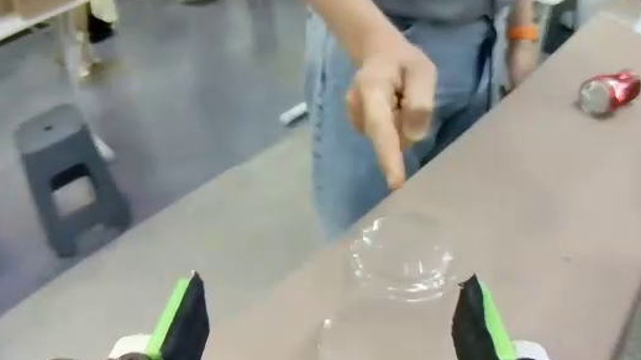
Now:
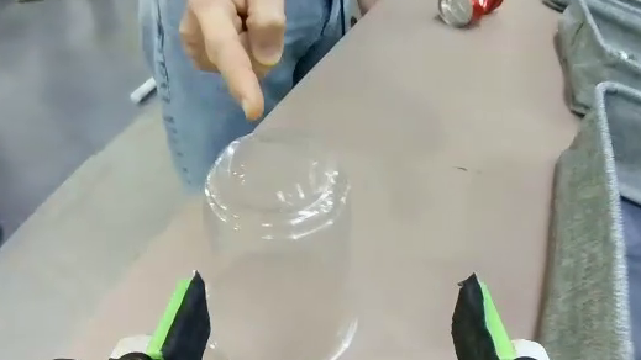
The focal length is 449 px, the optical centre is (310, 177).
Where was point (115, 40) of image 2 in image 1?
[271, 58]
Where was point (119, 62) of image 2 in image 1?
[272, 80]
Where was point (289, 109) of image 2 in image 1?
[427, 178]
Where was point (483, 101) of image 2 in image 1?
[600, 196]
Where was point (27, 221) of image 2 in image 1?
[159, 212]
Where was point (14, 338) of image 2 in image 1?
[120, 315]
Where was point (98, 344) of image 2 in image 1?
[228, 344]
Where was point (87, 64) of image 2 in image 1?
[240, 77]
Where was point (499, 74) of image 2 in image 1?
[621, 171]
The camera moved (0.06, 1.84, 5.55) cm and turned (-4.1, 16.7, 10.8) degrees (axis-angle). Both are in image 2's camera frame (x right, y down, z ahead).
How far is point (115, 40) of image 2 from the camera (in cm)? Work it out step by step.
Match in image 1: (271, 58)
Lens distortion: too large to triangulate
Depth by eye ≈ 238.1 cm
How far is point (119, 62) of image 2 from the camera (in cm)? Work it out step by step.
Match in image 1: (272, 80)
Lens distortion: too large to triangulate
Depth by eye ≈ 217.5 cm
